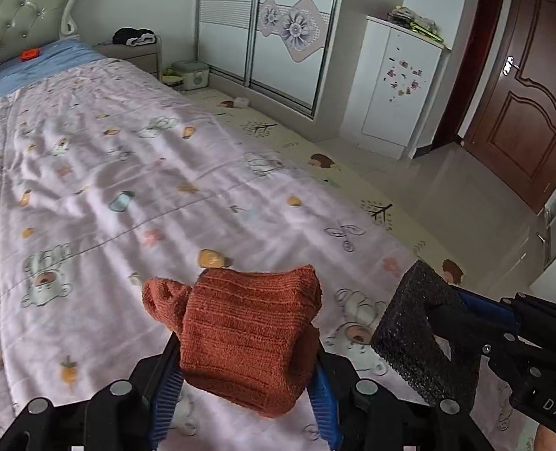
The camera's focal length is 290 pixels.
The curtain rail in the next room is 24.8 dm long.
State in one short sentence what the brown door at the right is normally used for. It is used to enter or leave a room and to close it off.
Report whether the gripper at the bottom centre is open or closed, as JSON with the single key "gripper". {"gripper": "closed"}
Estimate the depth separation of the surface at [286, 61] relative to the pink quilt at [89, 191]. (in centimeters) 120
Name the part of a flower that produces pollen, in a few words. The anther
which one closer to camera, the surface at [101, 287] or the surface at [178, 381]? surface at [178, 381]
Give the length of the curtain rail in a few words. 24.8 dm
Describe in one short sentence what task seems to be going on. Soft fabric items, one of them rust-coloured, are being picked up or handled over a bed.
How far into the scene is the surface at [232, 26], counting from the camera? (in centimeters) 155
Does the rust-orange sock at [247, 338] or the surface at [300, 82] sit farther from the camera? surface at [300, 82]
